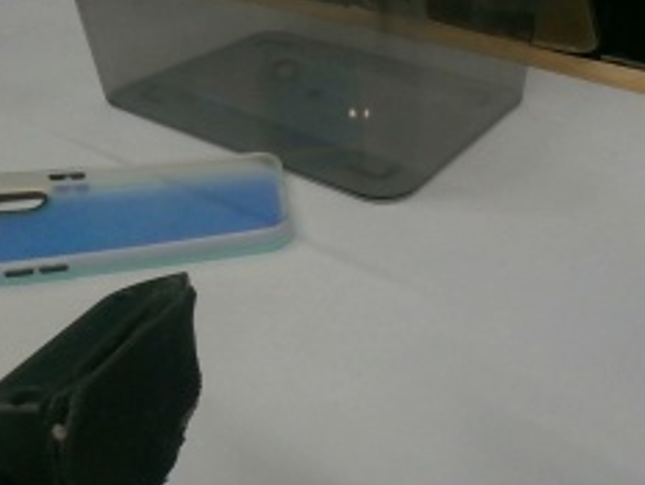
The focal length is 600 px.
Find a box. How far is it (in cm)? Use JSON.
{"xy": [352, 76], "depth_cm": 25.4}
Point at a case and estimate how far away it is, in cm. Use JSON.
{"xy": [45, 225], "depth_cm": 27.2}
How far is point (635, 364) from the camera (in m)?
0.213
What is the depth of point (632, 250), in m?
0.264
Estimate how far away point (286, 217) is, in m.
0.271
